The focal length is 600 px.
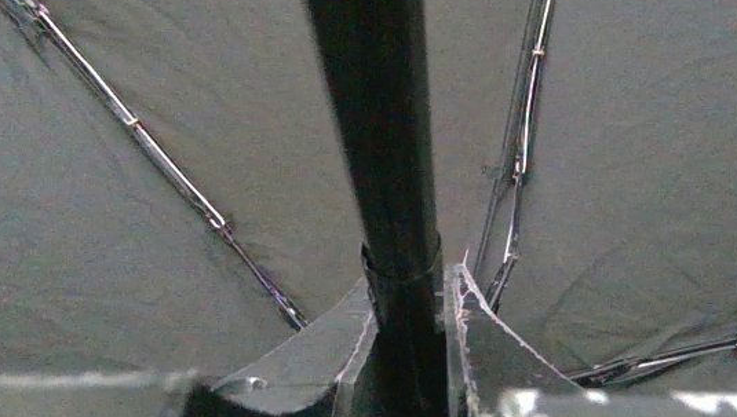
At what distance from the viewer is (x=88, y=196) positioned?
1.164ft

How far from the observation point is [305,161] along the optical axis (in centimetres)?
34.2

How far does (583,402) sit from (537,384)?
0.05 m

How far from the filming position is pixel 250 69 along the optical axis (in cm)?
35.6

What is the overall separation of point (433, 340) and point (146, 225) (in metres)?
0.28

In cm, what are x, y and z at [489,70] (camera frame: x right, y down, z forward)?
(7.0, -7.9, 33.7)

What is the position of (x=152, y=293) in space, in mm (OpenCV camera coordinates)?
(-116, 47, 340)

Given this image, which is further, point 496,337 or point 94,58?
point 94,58

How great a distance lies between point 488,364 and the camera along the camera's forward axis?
82 mm

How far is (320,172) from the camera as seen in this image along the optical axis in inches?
13.39

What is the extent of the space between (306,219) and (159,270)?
8.5cm

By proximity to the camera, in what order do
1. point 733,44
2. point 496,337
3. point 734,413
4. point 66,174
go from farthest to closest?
point 66,174 > point 733,44 > point 496,337 > point 734,413

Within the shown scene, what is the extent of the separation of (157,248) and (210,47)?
4.71 inches

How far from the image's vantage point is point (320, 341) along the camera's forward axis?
9.3 cm

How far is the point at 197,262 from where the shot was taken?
1.122 ft

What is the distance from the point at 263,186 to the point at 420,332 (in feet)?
0.82

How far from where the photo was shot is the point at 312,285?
1.091ft

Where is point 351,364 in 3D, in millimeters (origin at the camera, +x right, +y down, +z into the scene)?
(-2, 22, 84)

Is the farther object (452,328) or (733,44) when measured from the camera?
(733,44)

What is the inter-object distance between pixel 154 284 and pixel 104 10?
0.17 m

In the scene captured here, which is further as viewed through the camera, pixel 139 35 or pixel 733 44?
pixel 139 35

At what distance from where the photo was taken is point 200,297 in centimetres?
33.8

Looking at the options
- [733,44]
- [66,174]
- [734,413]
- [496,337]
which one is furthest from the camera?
[66,174]
